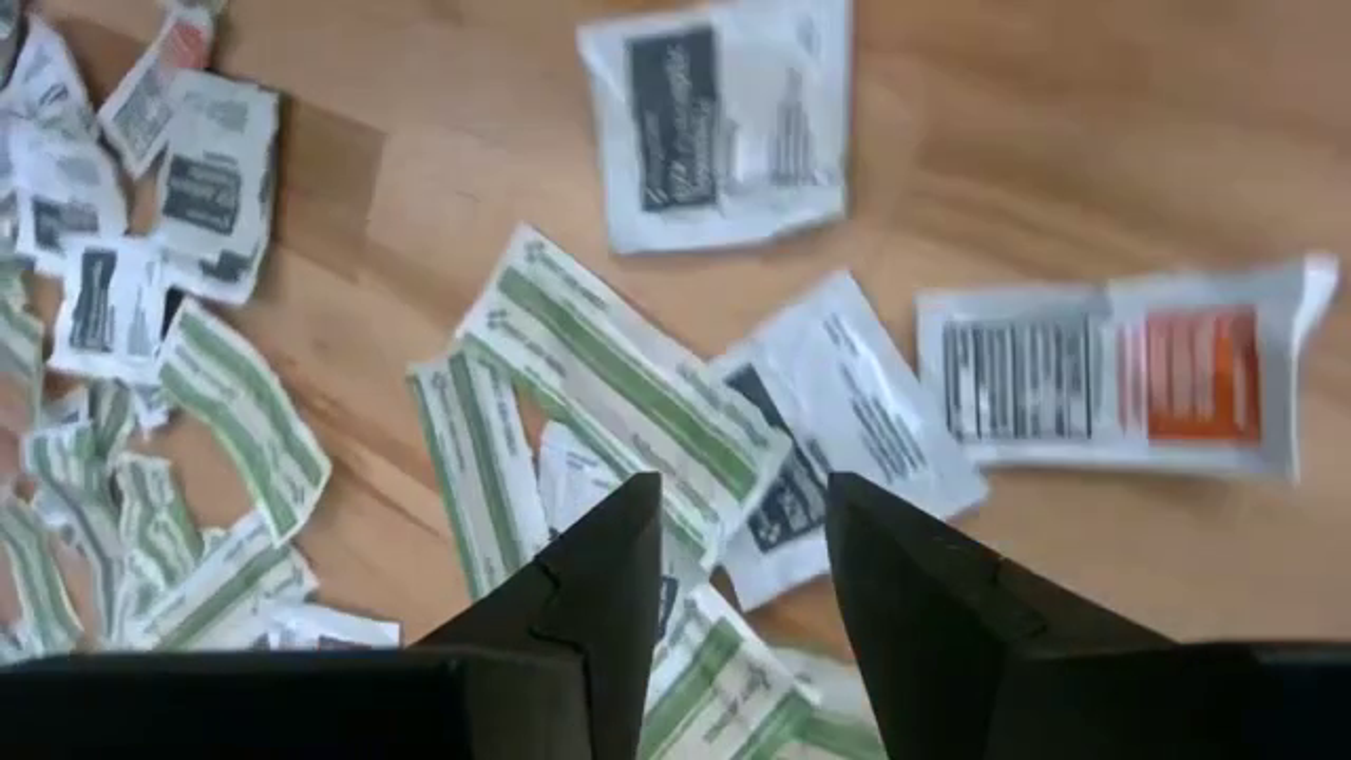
Q1. Turn the photo upside down with a half-turn. Is the green-and-white strip packet at (218, 381) then to the right or left of the green strip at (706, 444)?
A1. Right

Q2. If a robot asked for the leftmost of the green-and-white strip packet at (218, 381) and the white packet at (1132, 372) picked the green-and-white strip packet at (218, 381), did it make a mistake?
A2. No

Q3. Suppose this photo were printed on window glass so it reads correctly from indoors. Seen from outdoors, is the green strip to the right or left of the white packet at (1132, 372)?
A3. Right

Q4. If the green-and-white strip packet at (218, 381) and the green strip swapped places, would the green-and-white strip packet at (218, 381) look bigger to the camera afterward?
A4. Yes

